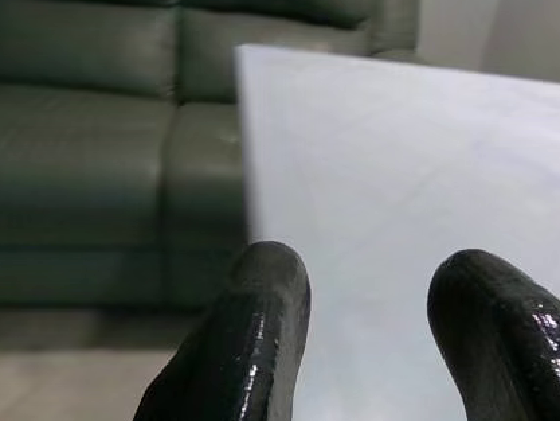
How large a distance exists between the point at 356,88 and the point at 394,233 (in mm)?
421

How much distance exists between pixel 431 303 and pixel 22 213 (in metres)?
0.974

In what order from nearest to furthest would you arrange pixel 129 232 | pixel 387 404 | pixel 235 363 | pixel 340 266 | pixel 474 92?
pixel 235 363 < pixel 387 404 < pixel 340 266 < pixel 474 92 < pixel 129 232

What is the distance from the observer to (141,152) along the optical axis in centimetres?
100.8

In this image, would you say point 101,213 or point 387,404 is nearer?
point 387,404

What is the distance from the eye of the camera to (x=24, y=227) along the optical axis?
0.979 metres

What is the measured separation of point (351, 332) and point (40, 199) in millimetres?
823

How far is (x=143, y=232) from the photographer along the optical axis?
3.323 ft

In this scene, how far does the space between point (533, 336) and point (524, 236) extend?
0.336 metres

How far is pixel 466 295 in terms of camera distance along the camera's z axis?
0.085 m

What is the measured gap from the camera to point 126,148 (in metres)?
1.015

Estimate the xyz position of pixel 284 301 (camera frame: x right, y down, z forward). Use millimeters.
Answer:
(1, 13, 77)

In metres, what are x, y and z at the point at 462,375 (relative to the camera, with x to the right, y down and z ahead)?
(0.031, 0.028, 0.088)

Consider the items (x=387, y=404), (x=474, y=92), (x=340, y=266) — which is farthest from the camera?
(x=474, y=92)

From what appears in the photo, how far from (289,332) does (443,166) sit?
0.421 metres

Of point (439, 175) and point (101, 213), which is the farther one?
point (101, 213)

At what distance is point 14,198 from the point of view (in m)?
0.948

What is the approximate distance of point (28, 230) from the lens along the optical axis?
38.71 inches

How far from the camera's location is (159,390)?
0.065 m

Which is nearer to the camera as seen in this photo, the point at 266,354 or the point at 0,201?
the point at 266,354

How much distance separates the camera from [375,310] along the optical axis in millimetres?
276

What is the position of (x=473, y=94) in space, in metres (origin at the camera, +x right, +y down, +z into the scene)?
(0.288, -0.172, 0.785)

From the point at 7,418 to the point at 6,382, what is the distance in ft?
0.254
